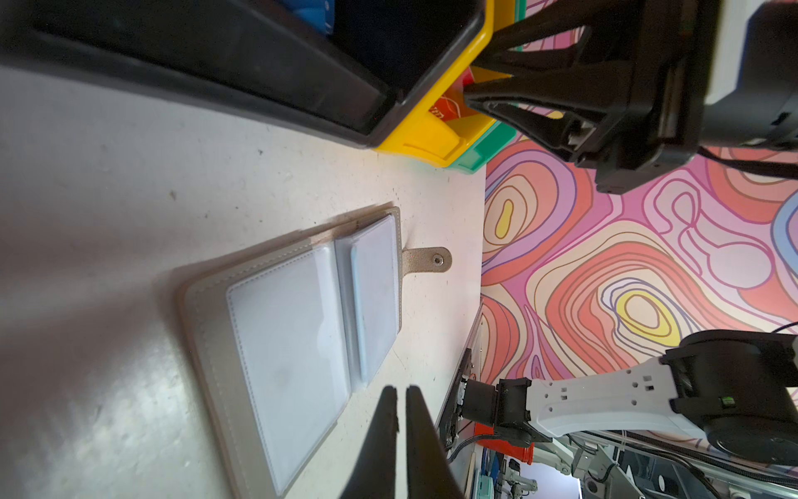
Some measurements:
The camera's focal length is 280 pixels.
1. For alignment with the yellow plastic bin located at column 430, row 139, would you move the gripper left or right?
Right for the yellow plastic bin located at column 430, row 139.
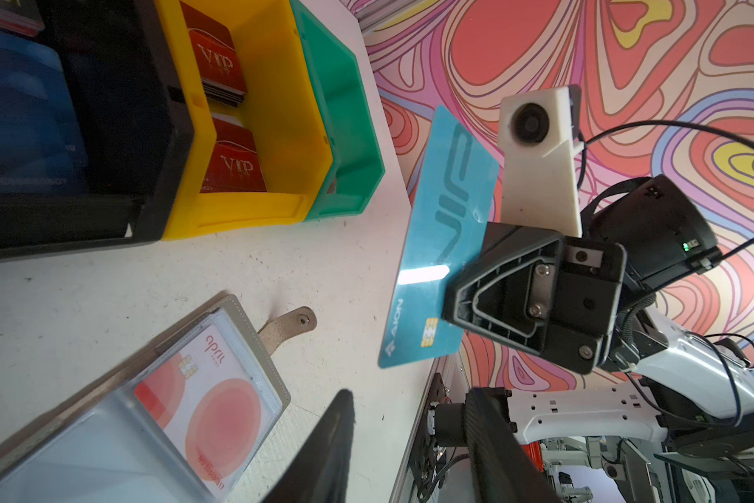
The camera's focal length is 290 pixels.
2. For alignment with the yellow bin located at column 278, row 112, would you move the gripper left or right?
Left for the yellow bin located at column 278, row 112.
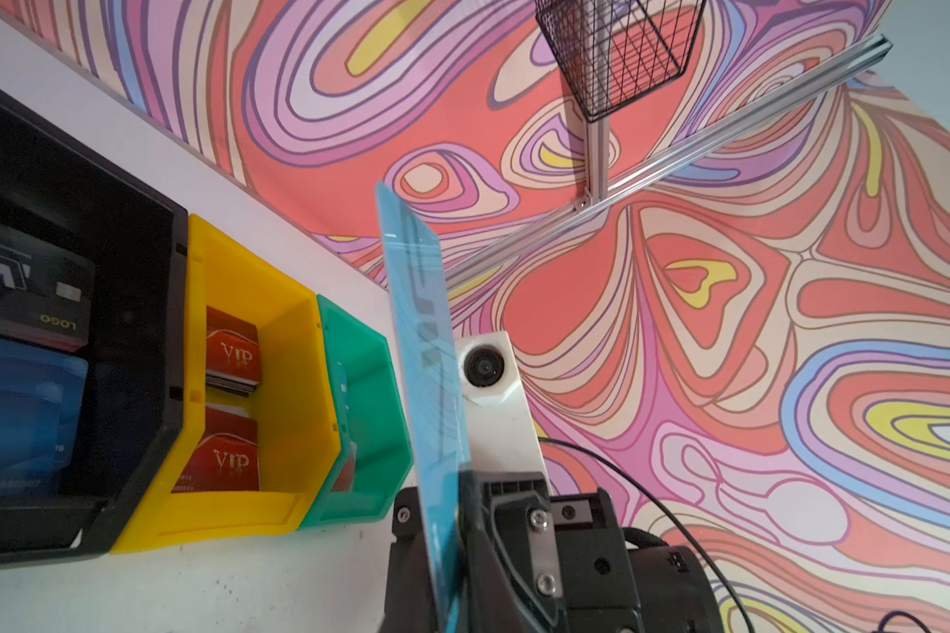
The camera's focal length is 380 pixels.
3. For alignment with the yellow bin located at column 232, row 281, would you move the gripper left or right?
Left for the yellow bin located at column 232, row 281.
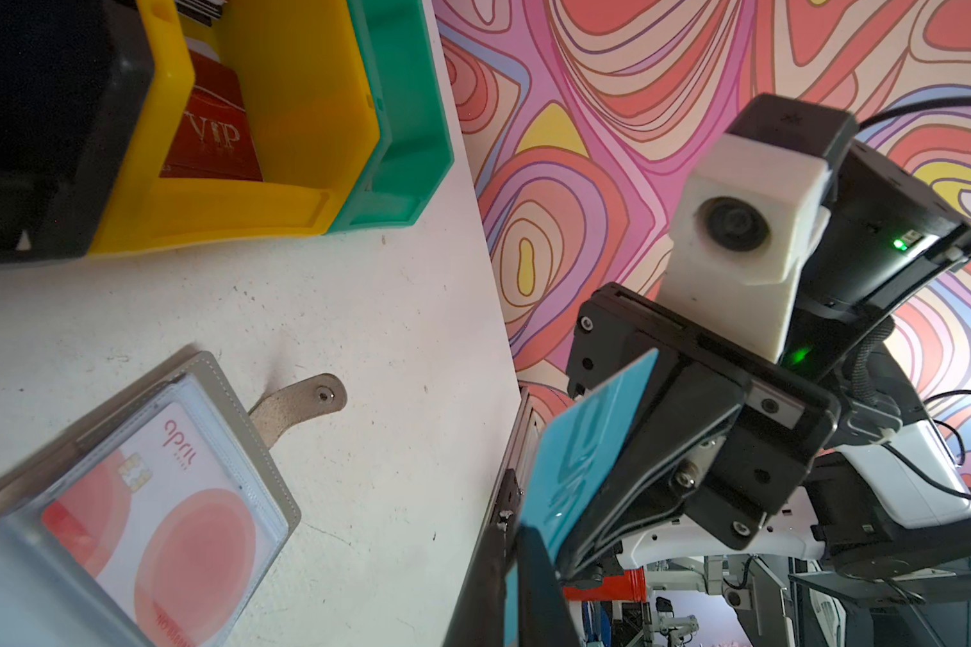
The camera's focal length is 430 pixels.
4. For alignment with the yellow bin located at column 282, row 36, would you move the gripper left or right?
Left for the yellow bin located at column 282, row 36.
